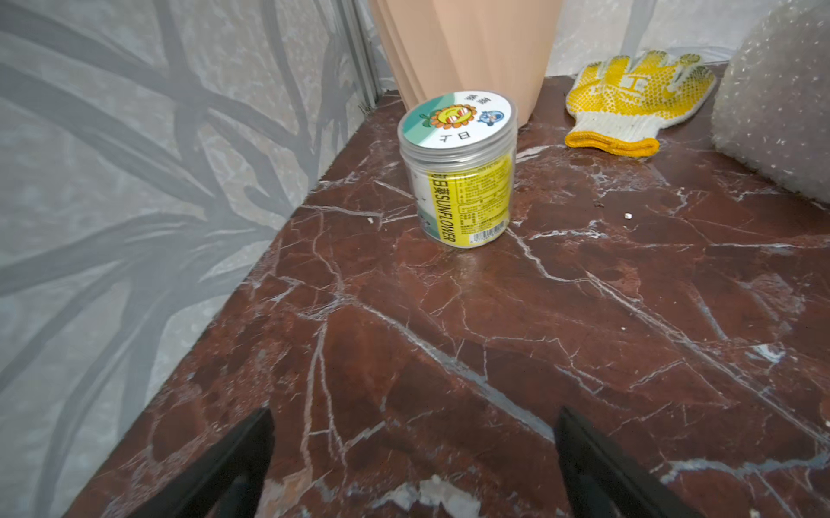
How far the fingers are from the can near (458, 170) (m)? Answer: Looks like 0.140 metres.
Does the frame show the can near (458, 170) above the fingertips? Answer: Yes.
